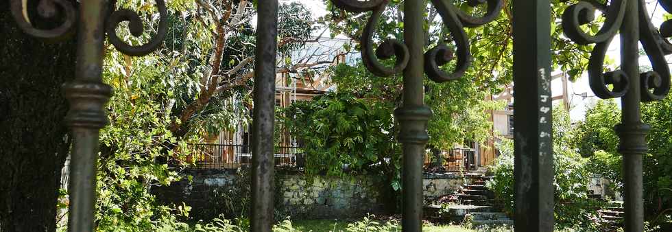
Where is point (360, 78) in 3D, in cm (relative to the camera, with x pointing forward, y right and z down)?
(1216, 54, -83)

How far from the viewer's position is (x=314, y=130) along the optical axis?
11.9 metres

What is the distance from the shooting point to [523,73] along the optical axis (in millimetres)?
1266

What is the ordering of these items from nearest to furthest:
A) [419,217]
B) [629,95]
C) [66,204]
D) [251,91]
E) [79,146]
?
[79,146] → [419,217] → [629,95] → [66,204] → [251,91]

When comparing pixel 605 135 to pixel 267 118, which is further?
pixel 605 135

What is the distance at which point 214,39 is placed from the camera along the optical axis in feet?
31.0

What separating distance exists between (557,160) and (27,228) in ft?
33.1

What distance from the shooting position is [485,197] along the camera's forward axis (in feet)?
43.4

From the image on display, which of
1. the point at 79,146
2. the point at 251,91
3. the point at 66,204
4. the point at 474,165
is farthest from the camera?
the point at 474,165

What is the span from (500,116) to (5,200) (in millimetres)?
18904

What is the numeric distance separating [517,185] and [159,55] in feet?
23.2

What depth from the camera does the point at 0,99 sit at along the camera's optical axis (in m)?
1.66

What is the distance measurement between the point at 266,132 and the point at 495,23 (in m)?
3.55

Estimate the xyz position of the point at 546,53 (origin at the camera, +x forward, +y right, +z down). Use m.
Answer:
(1.25, 0.48, -0.14)

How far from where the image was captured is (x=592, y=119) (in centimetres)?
1235

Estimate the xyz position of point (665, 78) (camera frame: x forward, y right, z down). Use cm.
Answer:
(159, 96, -11)

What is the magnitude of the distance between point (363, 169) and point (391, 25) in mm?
9155

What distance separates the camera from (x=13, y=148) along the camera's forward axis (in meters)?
1.72

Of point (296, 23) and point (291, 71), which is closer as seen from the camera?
point (291, 71)

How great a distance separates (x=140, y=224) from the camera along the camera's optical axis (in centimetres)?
499

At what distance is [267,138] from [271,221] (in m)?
0.16

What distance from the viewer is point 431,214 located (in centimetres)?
1245

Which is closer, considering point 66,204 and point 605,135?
point 66,204
